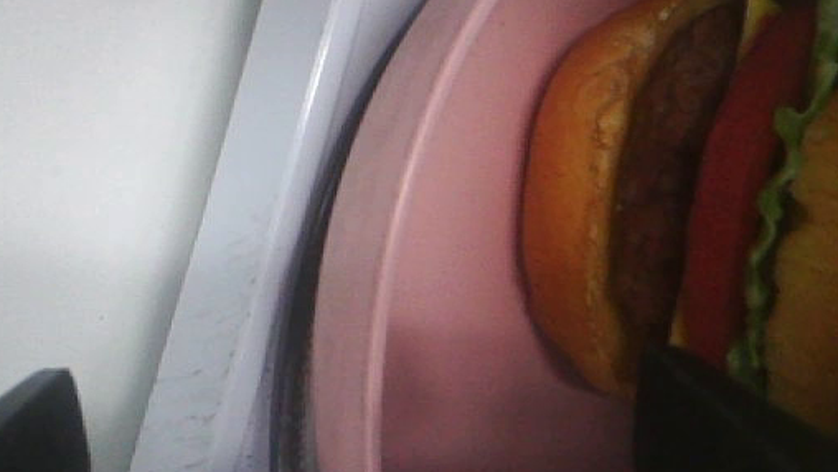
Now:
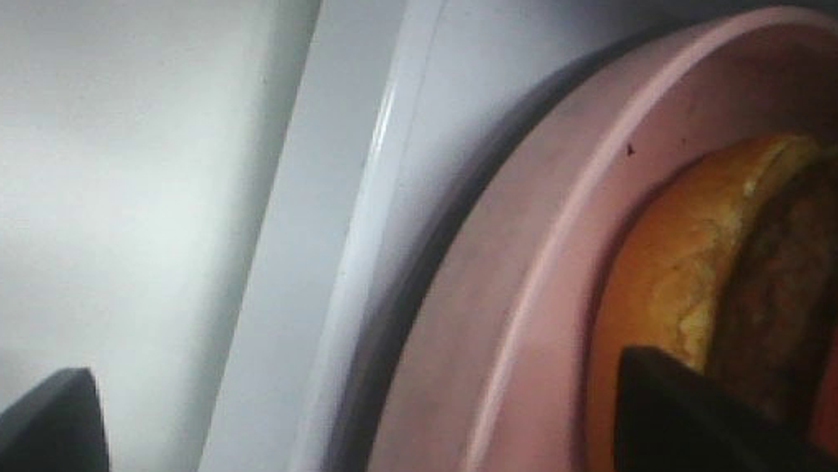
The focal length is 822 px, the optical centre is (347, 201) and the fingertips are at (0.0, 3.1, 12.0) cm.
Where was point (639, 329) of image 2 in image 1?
[566, 126]
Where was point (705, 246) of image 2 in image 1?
[622, 56]
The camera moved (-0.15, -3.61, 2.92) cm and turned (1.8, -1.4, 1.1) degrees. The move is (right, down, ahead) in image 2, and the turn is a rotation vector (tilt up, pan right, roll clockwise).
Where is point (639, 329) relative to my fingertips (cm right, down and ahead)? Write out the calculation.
In image 1: (566, 126)
Lens distortion: small
Corrected for the turn = (566, 126) rotated by (-1.8, 1.4, -1.1) degrees = (586, 147)
Shift in y = 147 - 329 = -182 px
Pixels from centre = 147 - 201 = -54 px
Depth = (focal length * move down - pixels from centre * move ahead) / shift = (822 * (-3.61) - (-54) * 2.92) / (-182) = (-2967.42 - (-157.68)) / (-182) = -2809.74 / (-182) = 15.4 cm
Right of the camera = (x - centre x) * depth / focal length = (639 - 347) * 15.4 / 822 = 5.5 cm
Down from the camera = (y - centre y) * depth / focal length = (329 - 201) * 15.4 / 822 = 2.4 cm
From the fingertips = (right, down, depth) - fingertips = (5.5, 2.4, 15.4) - (0.0, 3.1, 12.0) = (5.5, -0.7, 3.4) cm
Is that point where the fingertips would close? no
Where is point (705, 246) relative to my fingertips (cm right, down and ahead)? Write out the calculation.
In image 1: (622, 56)
Lens distortion: small
Corrected for the turn = (622, 56) rotated by (-1.8, 1.4, -1.1) degrees = (640, 76)
Shift in y = 76 - 246 = -170 px
Pixels from centre = 76 - 201 = -125 px
Depth = (focal length * move down - pixels from centre * move ahead) / shift = (822 * (-3.61) - (-125) * 2.92) / (-170) = (-2967.42 - (-365)) / (-170) = -2602.42 / (-170) = 15.3 cm
Right of the camera = (x - centre x) * depth / focal length = (705 - 347) * 15.3 / 822 = 6.7 cm
Down from the camera = (y - centre y) * depth / focal length = (246 - 201) * 15.3 / 822 = 0.8 cm
From the fingertips = (right, down, depth) - fingertips = (6.7, 0.8, 15.3) - (0.0, 3.1, 12.0) = (6.7, -2.3, 3.3) cm
Is that point where the fingertips would close? no
